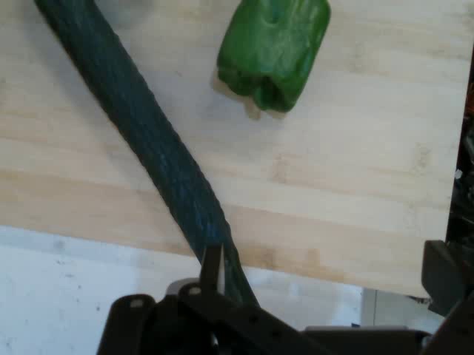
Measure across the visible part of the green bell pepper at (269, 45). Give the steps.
True size ≈ 6.5 cm
Opposite edges: (227, 29), (313, 62)
Size in pixels = √((313 − 227)² + (62 − 29)²) = 92 px
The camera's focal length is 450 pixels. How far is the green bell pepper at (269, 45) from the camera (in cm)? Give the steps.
Depth = focal length × true size ÷ size in pixels = 450 × 6.5 ÷ 92 = 31.8 cm
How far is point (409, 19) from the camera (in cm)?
37.2
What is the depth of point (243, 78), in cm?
32.9
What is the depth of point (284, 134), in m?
0.369
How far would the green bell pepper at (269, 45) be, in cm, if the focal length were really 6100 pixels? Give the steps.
Depth = focal length × true size ÷ size in pixels = 6100 × 6.5 ÷ 92 = 431.0 cm
